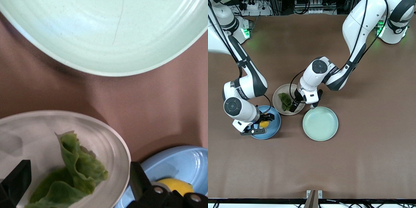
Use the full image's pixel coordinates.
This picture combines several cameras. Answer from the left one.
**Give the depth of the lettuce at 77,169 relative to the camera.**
17.8 centimetres.

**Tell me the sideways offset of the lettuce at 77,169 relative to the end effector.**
Left 0.5 centimetres.

